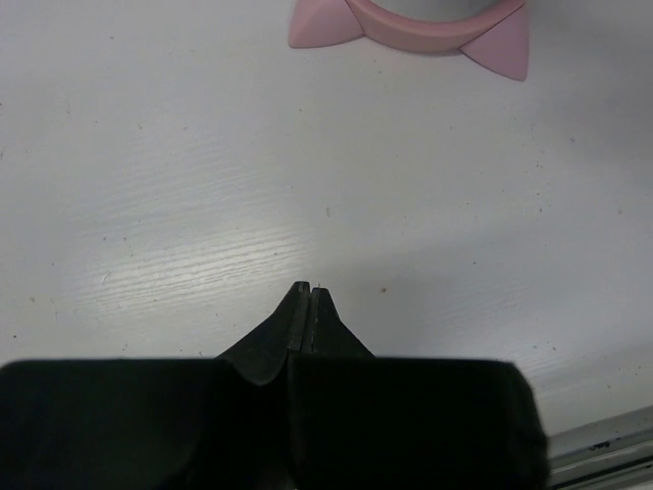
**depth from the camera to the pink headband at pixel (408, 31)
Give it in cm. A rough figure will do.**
Maybe 26 centimeters.

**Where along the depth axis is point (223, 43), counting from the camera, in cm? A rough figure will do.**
27 centimeters from the camera.

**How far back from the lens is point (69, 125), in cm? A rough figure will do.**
Roughly 26 centimeters.

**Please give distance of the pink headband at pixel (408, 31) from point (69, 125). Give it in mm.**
Estimated: 232 millimeters.

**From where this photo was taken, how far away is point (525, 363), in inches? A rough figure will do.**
Close to 11 inches.

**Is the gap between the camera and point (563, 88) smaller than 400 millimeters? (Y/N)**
Y

